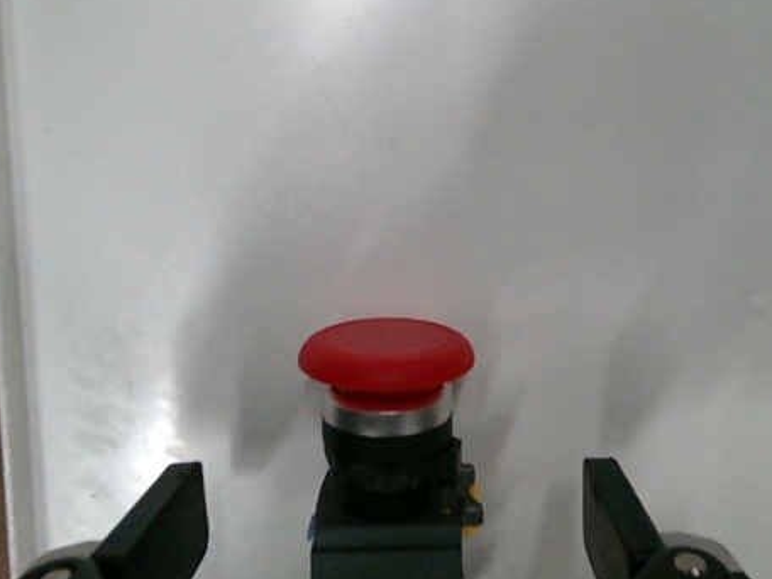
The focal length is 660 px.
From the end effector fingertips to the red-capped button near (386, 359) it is 4.2cm.
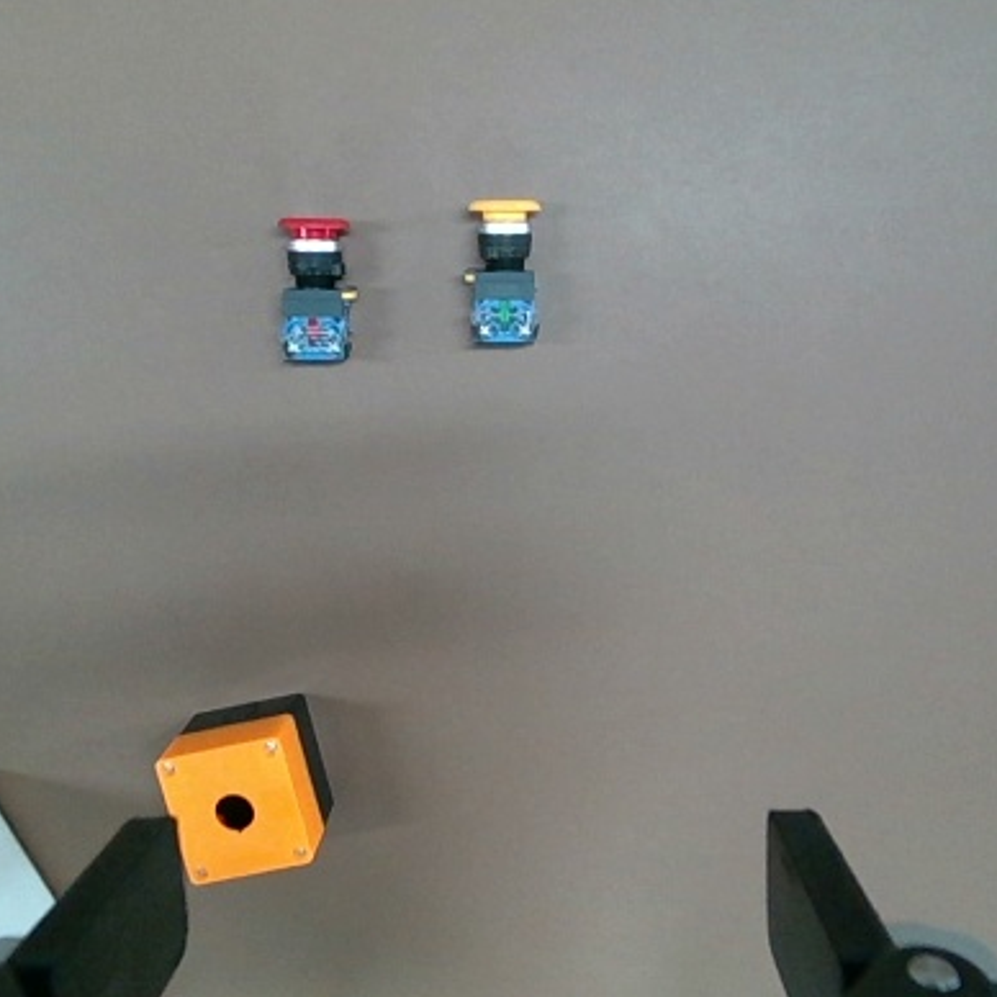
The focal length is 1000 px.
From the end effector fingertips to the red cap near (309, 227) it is 42.3cm.
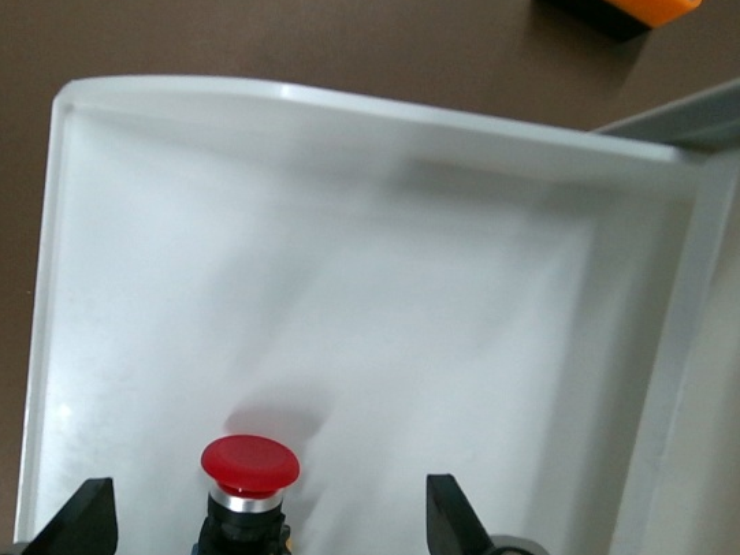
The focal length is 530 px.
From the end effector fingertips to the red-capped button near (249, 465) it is 3.8cm.
